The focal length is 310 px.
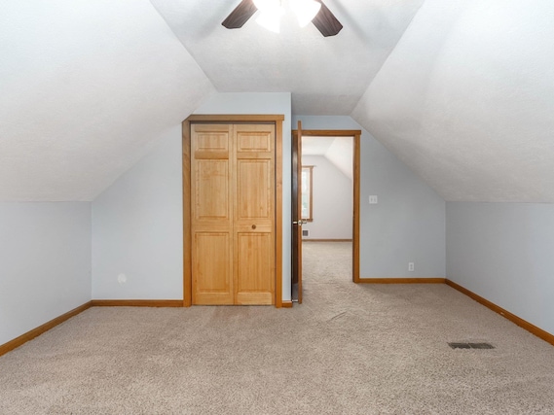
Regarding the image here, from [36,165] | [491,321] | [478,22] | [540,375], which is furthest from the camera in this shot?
[491,321]

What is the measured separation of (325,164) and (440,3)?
280 inches

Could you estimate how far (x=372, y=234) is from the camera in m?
4.33

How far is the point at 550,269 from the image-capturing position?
8.28ft

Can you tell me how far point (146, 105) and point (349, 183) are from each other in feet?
22.6

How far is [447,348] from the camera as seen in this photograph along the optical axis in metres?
2.43

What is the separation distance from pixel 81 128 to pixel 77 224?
134 centimetres

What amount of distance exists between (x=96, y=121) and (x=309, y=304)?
2671 mm

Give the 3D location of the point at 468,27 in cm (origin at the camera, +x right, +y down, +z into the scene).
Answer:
(110, -103, 176)

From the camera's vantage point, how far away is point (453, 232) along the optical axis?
405 cm

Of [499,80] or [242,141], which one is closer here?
[499,80]

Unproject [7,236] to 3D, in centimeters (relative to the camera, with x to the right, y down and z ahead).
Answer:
(-211, 23, 255)

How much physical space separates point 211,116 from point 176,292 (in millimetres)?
1964

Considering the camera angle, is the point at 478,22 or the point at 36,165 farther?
the point at 36,165

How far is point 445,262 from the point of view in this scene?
425 cm

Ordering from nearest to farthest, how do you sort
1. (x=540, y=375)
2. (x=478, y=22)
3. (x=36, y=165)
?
(x=478, y=22)
(x=540, y=375)
(x=36, y=165)

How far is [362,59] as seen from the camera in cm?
263

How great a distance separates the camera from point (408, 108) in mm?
2944

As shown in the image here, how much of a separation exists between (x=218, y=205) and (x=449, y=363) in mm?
2547

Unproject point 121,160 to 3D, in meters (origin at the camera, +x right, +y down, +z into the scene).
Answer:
(-1.59, -0.48, 3.28)

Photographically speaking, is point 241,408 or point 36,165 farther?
point 36,165

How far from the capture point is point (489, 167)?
9.02 ft

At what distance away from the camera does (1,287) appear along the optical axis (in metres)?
2.49
